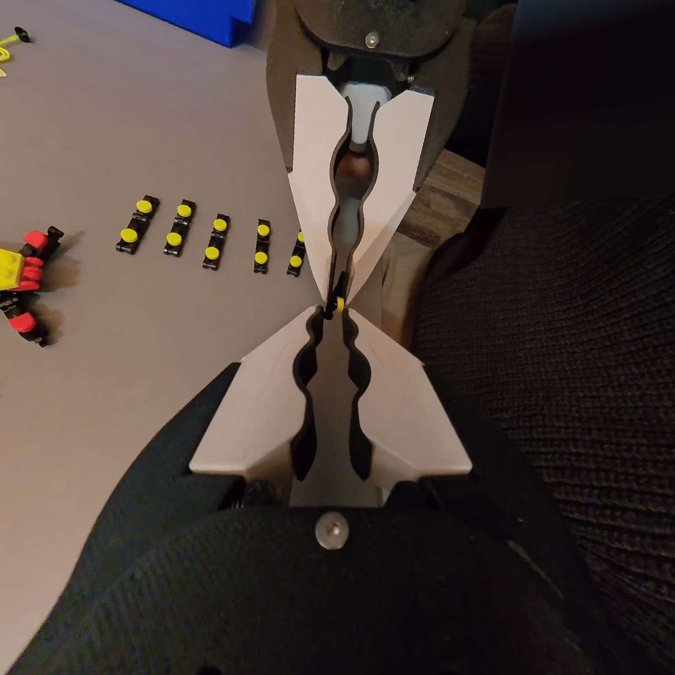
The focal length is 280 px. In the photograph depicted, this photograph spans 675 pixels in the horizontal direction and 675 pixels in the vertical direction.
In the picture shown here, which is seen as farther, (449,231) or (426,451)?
(449,231)

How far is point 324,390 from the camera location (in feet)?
0.586

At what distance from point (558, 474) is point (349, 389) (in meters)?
0.110

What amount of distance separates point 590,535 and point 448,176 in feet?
6.303

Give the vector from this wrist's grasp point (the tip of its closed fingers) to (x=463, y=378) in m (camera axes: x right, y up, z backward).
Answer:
(0.078, -0.040, -0.023)

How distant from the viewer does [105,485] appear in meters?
0.127

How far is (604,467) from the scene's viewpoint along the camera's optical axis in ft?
0.362

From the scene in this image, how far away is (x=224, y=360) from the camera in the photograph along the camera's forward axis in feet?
0.543

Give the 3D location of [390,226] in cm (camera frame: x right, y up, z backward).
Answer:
(2.6, 5.5, -13.9)

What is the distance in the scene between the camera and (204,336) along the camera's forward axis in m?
0.167

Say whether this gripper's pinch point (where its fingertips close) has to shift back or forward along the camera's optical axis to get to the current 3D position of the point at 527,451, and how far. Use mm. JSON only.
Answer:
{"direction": "back", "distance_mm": 20}

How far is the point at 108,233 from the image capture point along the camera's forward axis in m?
0.171

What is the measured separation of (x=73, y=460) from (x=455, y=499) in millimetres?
160

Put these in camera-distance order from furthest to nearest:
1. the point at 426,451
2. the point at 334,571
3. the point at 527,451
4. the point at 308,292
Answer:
1. the point at 308,292
2. the point at 527,451
3. the point at 426,451
4. the point at 334,571

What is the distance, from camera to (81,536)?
118mm

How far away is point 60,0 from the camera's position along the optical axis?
22.9 centimetres

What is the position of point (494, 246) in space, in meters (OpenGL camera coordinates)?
(0.110, 0.064, -0.198)

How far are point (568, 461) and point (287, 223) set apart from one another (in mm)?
221

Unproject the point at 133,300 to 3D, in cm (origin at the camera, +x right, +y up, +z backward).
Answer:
(-11.6, 2.1, -16.1)

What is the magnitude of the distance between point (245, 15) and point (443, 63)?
0.817 feet

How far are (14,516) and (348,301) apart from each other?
0.168m

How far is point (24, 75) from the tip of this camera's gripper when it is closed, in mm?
271

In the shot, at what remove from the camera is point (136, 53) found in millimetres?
235

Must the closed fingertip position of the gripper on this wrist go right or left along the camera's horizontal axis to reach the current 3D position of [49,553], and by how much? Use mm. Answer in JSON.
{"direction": "left", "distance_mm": 116}

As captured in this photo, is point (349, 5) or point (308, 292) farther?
point (308, 292)

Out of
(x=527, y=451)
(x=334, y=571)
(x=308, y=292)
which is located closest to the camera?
(x=334, y=571)

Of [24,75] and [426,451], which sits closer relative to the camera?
[426,451]
